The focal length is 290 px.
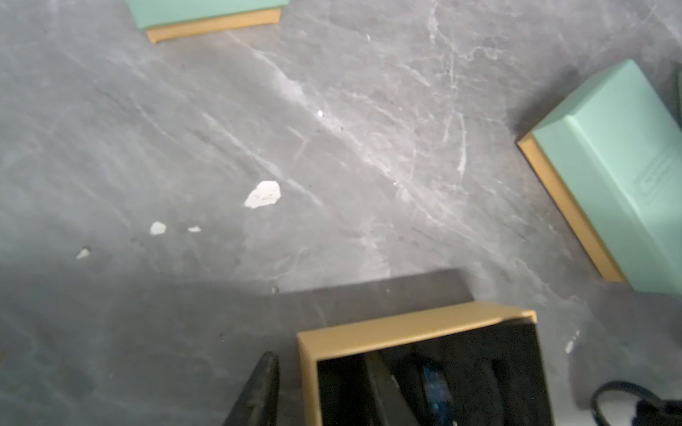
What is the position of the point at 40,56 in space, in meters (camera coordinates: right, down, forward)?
(-0.096, -0.047, 0.087)

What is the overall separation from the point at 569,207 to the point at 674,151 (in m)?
0.042

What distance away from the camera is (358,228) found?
113mm

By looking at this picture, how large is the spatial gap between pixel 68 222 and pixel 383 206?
4.11 inches

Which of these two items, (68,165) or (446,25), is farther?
(446,25)

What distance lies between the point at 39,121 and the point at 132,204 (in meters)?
0.037

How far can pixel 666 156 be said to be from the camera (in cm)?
12.8

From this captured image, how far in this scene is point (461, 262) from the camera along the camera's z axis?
0.412 feet

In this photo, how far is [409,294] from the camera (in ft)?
0.382

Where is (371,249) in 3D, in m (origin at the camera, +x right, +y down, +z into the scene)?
(0.011, 0.013, 0.114)

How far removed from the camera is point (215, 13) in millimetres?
94

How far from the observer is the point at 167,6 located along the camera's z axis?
0.279 feet

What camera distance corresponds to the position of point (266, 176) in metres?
0.105

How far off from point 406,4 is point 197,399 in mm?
167

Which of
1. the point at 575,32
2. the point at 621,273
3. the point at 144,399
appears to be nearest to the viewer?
the point at 144,399

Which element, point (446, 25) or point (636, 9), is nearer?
point (446, 25)

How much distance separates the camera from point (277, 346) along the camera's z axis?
0.327ft
